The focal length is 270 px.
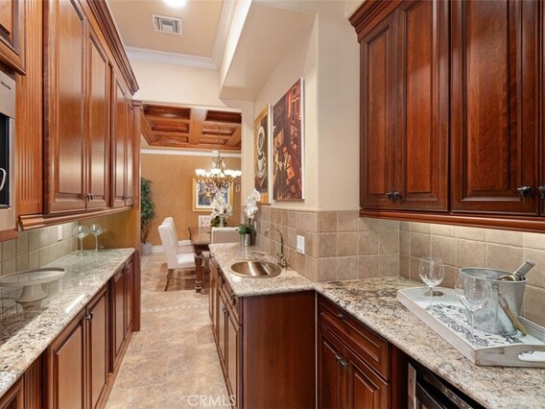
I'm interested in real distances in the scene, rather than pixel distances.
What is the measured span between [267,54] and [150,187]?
18.4 feet

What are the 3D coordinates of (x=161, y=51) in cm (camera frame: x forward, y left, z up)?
(311, 130, 178)

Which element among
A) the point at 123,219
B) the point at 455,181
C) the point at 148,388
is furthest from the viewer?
the point at 123,219

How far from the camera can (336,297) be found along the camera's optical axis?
58.2 inches

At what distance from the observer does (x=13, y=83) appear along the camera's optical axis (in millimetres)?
919

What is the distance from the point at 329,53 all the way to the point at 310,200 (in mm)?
966

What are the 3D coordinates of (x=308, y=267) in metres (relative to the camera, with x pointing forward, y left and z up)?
(1.83, -0.24, -0.42)

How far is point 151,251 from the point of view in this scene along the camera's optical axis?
6.87 meters

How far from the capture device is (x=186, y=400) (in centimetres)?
200

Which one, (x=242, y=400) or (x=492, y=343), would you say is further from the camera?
(x=242, y=400)

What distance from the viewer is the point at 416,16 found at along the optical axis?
1364mm

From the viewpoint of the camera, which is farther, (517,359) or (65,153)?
(65,153)

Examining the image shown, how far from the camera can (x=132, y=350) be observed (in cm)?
259

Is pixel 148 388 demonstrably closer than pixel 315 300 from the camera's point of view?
No

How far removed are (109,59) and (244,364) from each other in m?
2.38

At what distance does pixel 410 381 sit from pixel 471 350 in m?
0.29

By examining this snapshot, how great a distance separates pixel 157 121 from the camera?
16.4ft

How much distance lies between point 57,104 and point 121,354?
2.16m

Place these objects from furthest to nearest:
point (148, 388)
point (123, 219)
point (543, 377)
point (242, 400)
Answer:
1. point (123, 219)
2. point (148, 388)
3. point (242, 400)
4. point (543, 377)

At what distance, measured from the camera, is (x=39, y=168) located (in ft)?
3.62

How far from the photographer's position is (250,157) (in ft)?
11.4

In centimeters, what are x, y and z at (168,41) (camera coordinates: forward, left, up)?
(292, 114, 178)

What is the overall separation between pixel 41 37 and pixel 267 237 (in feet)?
6.90
